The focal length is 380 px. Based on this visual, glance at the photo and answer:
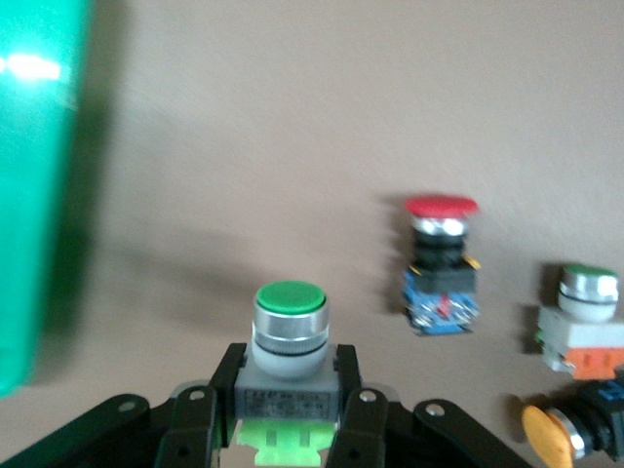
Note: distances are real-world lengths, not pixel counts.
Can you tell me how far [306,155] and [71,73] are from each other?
124mm

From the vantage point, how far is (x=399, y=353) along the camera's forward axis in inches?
9.53

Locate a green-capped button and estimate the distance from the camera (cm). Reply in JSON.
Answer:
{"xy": [290, 332], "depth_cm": 12.4}

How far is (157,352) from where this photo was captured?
0.781 ft

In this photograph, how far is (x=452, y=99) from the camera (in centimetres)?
21.2

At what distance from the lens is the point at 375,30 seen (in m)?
0.20

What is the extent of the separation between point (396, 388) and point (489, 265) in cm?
9.9

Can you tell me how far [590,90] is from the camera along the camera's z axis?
0.21 m

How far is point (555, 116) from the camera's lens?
8.45 inches

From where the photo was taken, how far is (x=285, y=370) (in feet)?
0.42

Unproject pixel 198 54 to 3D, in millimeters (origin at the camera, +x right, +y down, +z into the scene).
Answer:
(-64, -100, 205)

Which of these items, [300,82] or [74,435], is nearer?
[74,435]

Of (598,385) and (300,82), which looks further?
(598,385)

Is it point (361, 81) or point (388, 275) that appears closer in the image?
point (361, 81)

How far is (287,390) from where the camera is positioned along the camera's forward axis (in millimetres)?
126

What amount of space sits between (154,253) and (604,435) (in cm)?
28.7

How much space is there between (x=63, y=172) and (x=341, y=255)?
0.16 meters

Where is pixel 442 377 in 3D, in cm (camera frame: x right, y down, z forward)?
(8.3, 9.1, 24.6)
